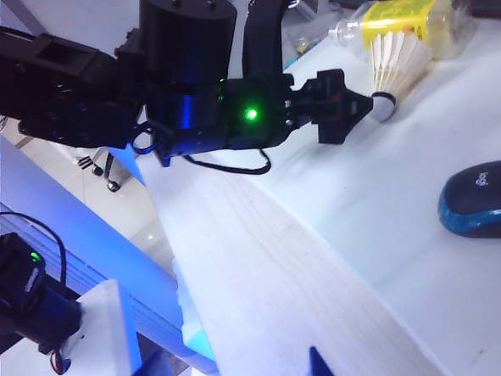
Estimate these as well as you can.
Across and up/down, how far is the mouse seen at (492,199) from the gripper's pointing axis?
14.7 cm right, 4.9 cm down
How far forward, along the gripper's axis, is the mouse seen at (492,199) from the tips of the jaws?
15.7 cm
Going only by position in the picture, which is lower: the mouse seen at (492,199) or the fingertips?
the fingertips
